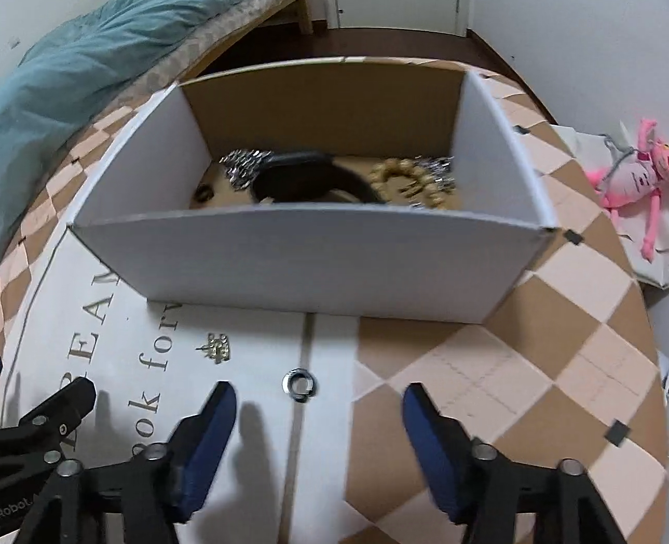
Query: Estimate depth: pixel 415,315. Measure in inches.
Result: 5.4 inches.
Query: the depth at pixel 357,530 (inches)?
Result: Close to 3.7 inches.
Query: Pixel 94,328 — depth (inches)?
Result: 5.9 inches.
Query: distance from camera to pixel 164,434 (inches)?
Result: It's about 4.7 inches away.
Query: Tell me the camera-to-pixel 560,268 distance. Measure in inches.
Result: Depth: 5.9 inches.
